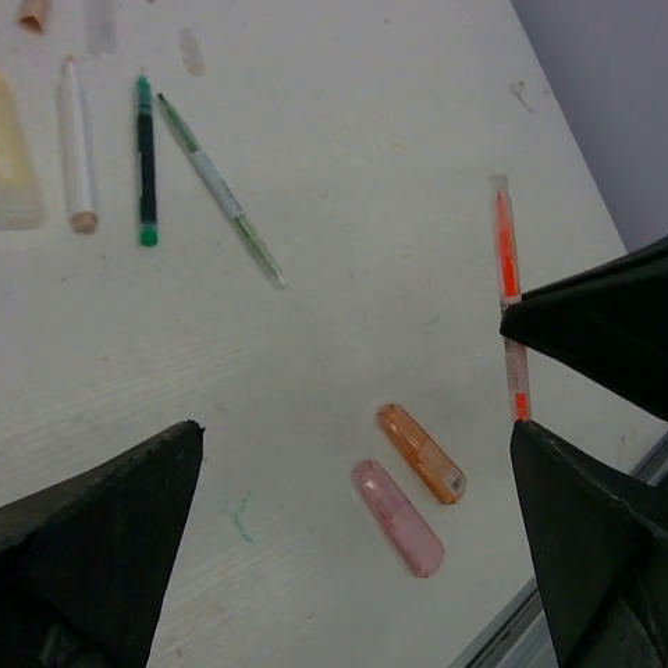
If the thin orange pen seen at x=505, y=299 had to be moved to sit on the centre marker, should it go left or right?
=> left
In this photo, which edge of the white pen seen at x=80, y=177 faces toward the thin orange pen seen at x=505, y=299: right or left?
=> right
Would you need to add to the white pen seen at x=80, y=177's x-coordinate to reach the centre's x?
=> yes
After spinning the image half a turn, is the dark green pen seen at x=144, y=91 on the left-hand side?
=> no
